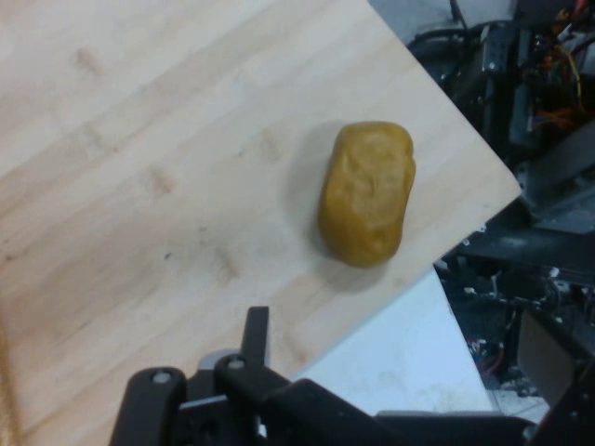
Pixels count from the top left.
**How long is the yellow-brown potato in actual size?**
It's 8.9 cm long.

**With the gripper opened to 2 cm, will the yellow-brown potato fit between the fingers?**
no

